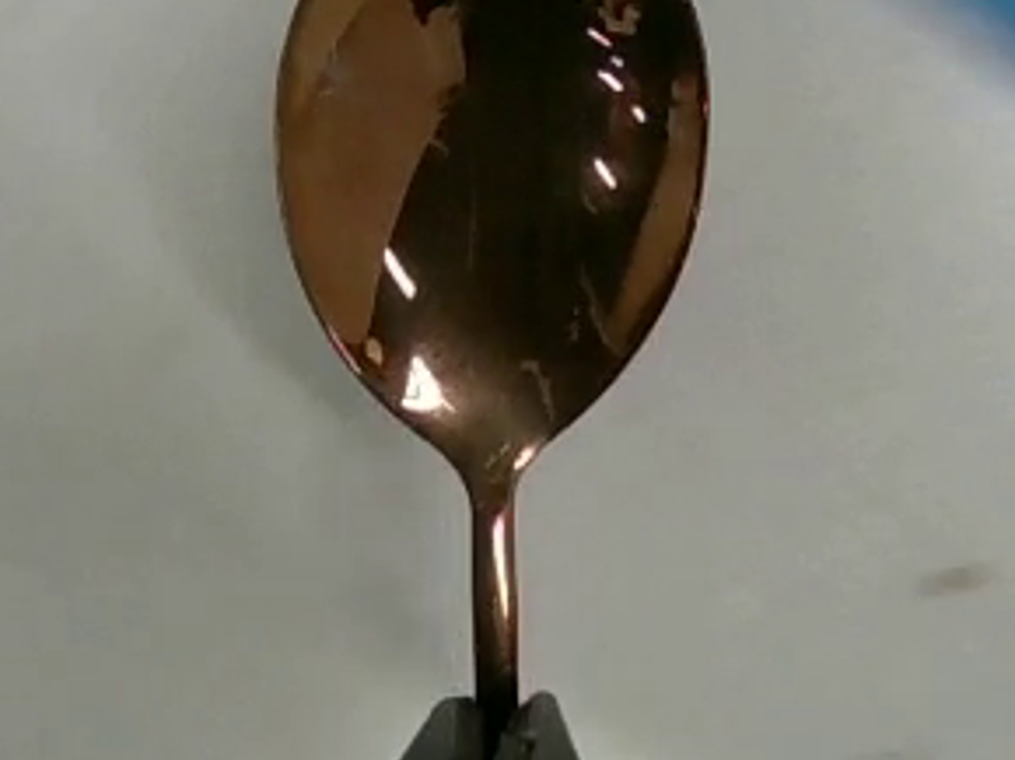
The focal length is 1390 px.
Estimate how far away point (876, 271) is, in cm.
18.0
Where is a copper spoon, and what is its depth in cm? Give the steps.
Location: (491, 75)
Edge pixels: (309, 295), (666, 295)
Span in pixels = 666 - 309 = 357 px
Actual span ≈ 3.3 cm
Depth = focal length · actual span / span in pixels = 1390 · 3.3 / 357 = 12.8 cm
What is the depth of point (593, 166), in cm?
12.5
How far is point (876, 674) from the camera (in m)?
0.192
